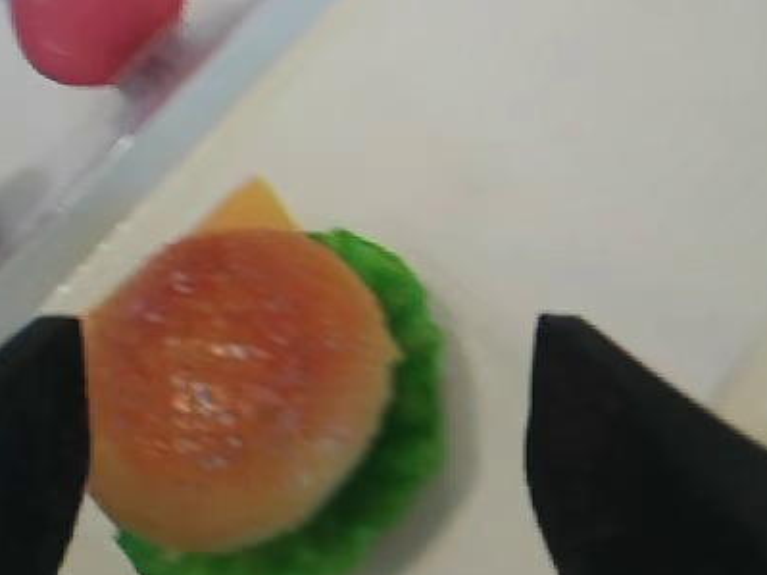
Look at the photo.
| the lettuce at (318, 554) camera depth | 0.266m |
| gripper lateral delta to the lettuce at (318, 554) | Right 0.004m |
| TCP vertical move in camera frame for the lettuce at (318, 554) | Down |
